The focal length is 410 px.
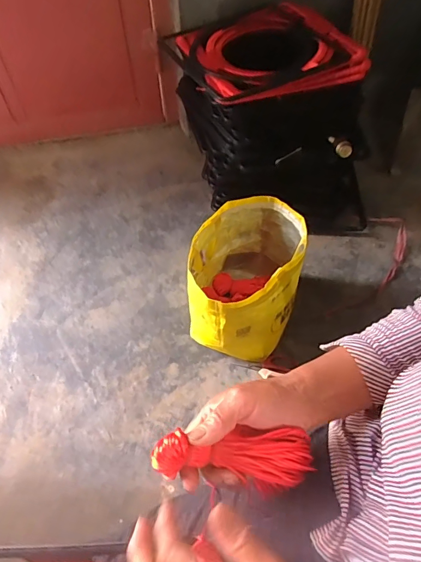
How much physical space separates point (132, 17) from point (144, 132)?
0.318 metres

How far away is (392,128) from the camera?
4.611ft

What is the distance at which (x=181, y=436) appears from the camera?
0.351m

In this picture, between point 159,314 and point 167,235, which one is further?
point 167,235

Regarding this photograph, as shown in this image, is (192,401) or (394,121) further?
(394,121)

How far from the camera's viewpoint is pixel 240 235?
2.933 ft

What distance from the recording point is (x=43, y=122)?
4.063 feet

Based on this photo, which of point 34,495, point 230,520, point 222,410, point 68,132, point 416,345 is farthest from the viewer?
point 68,132

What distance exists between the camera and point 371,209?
42.20 inches

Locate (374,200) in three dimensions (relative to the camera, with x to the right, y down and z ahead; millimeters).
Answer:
(437, -214, 1087)

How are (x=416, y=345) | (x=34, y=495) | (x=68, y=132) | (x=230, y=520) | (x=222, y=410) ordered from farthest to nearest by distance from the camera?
(x=68, y=132)
(x=34, y=495)
(x=416, y=345)
(x=222, y=410)
(x=230, y=520)

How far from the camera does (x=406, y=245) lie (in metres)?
1.034

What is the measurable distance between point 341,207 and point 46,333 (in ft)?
2.553

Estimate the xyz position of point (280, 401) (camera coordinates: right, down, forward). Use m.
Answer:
(0.066, 0.113, 0.383)

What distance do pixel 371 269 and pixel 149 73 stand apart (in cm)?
83.0

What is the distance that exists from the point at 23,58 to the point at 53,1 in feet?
0.560

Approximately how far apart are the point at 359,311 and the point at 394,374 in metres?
0.499

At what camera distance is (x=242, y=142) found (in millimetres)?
911

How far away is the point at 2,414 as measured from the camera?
0.838 m

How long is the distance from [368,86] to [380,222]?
688 mm

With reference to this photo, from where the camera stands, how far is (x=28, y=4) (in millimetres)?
1013

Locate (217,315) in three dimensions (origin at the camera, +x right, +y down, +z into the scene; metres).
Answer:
(0.013, 0.062, 0.732)

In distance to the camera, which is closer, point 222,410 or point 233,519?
point 233,519
